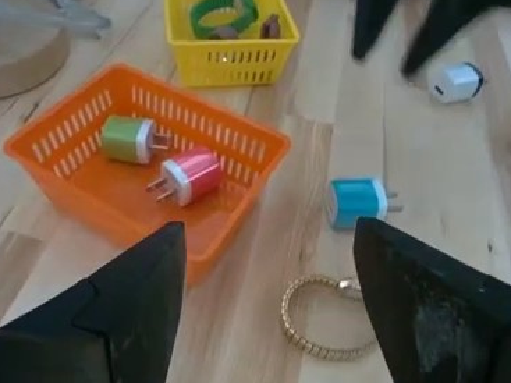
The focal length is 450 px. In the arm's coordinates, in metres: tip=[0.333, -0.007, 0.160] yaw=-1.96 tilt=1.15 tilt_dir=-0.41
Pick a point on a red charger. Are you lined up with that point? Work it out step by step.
Red charger: pixel (187, 176)
Where the gripper would land if lowered vertically: below the picture
Offset right in the picture: about -0.036 m
Offset up in the picture: about 0.148 m
Picture right, in the arm's axes = (cos(yaw), sin(yaw)) = (cos(-1.96), sin(-1.96)) = (-0.379, -0.925)
Picture up, in the arm's axes = (-sin(yaw), cos(yaw)) = (0.925, -0.379)
Move = offset right * picture right + offset up * picture up = -0.036 * (-0.379, -0.925) + 0.148 * (0.925, -0.379) = (0.151, -0.023) m
New position = tip + move = (0.333, -0.007) + (0.151, -0.023) = (0.484, -0.030) m
Length of the move = sqrt(0.151^2 + (-0.023)^2) = 0.153 m
Lined up (within 0.02 m)? 0.153 >= 0.02, so no
